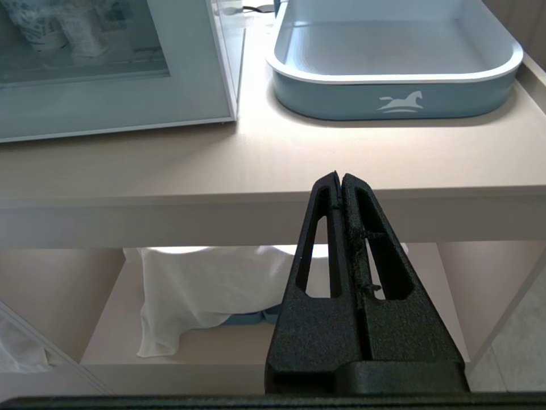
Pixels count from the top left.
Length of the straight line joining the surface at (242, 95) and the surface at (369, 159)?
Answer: 8.8 inches
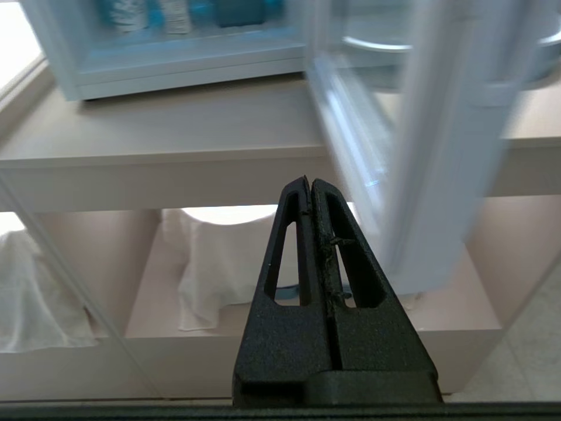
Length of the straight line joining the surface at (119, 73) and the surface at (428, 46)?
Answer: 18.6 inches
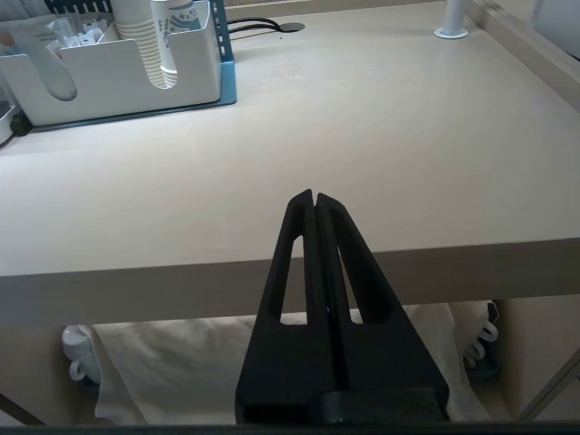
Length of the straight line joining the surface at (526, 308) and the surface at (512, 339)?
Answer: 3.2 inches
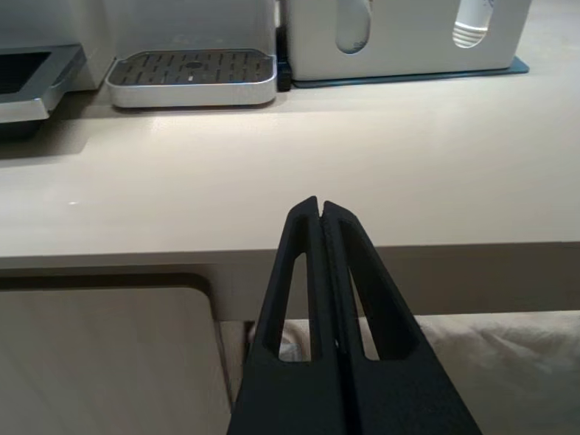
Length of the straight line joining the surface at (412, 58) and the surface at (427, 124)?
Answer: 4.2 inches
